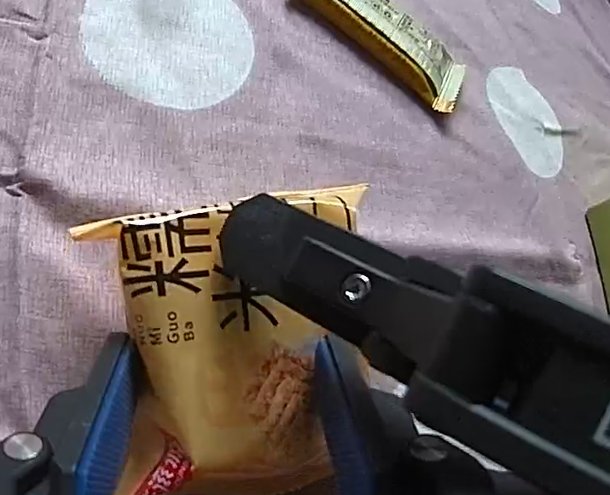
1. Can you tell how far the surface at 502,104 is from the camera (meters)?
Roughly 0.262 m.
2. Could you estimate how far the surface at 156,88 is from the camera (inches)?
That's 6.5 in.
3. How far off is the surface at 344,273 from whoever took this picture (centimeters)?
That's 8.5 cm.
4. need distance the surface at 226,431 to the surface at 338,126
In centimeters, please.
Approximately 12.8 cm.
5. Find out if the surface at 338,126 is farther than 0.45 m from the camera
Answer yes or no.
No
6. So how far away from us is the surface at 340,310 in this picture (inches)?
I'd estimate 3.3 in.
